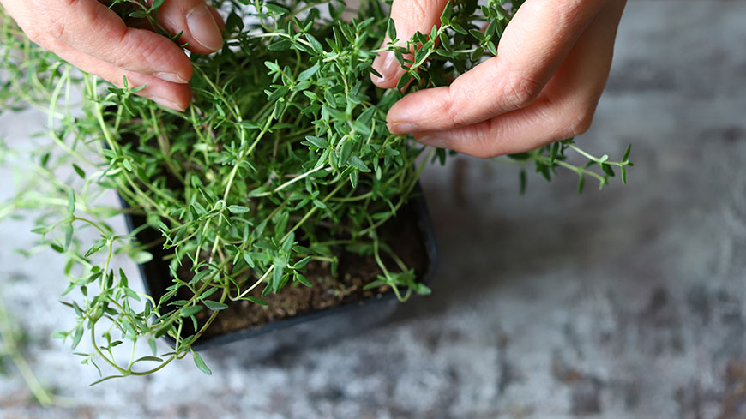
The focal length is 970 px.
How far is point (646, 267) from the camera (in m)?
0.438
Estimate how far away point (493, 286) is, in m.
0.433
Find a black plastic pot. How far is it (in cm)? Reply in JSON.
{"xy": [308, 320], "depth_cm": 34.1}
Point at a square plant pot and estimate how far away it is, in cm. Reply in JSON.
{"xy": [311, 302], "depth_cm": 34.6}
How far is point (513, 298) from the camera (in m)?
0.433
